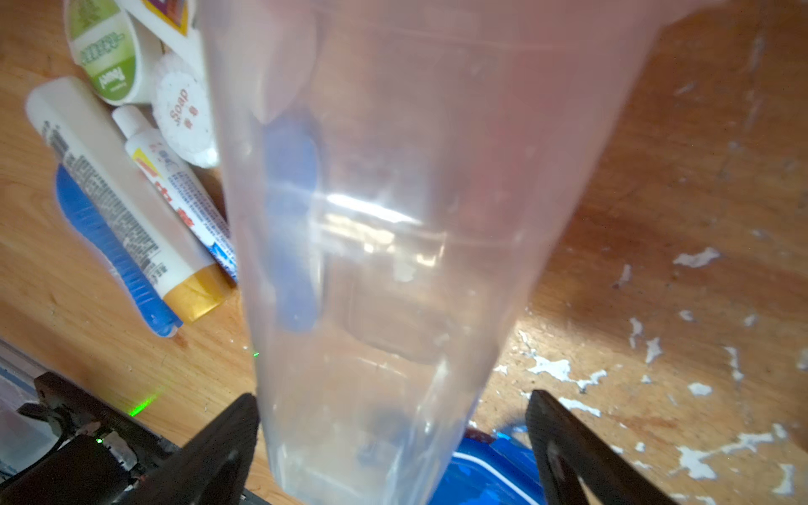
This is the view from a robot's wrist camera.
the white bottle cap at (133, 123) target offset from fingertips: Left 121 millimetres, up 77 millimetres, forward 75 millimetres
